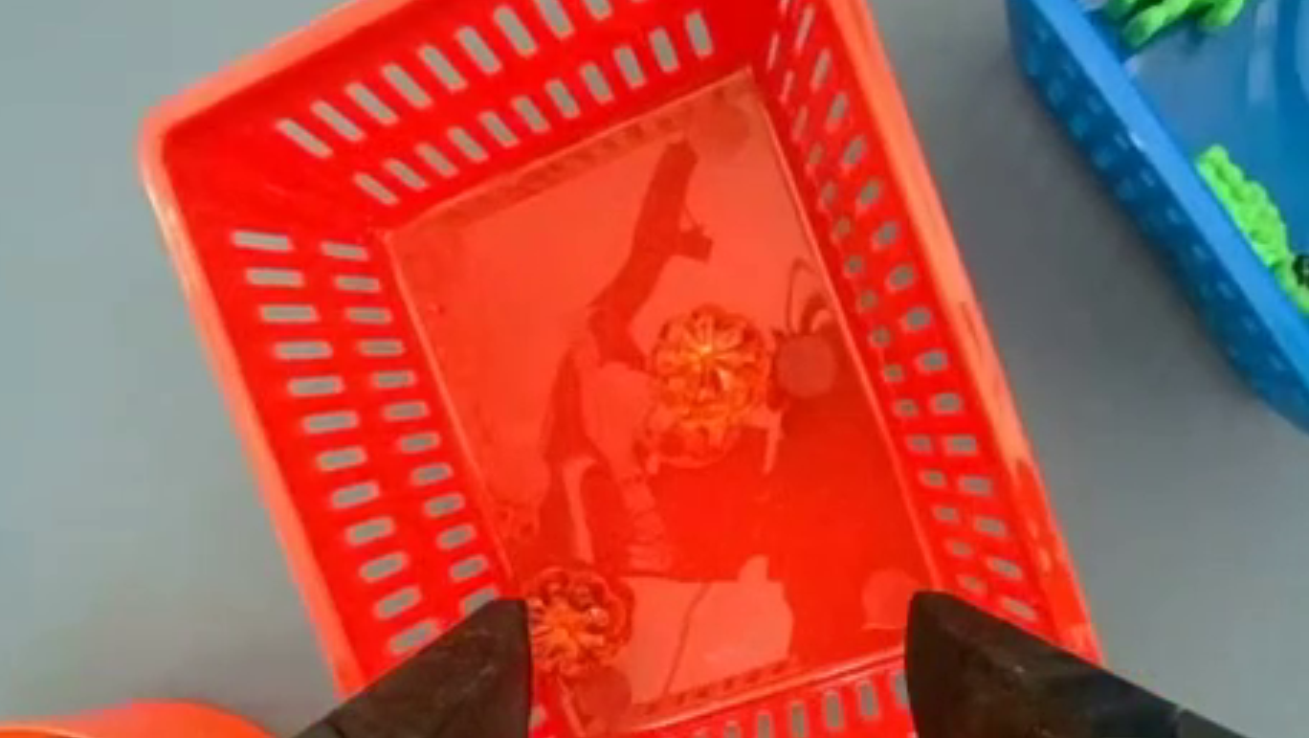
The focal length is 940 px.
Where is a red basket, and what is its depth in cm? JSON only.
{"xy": [526, 176], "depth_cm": 19.6}
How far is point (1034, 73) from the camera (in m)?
0.166
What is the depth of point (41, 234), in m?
0.225
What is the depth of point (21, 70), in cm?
22.1
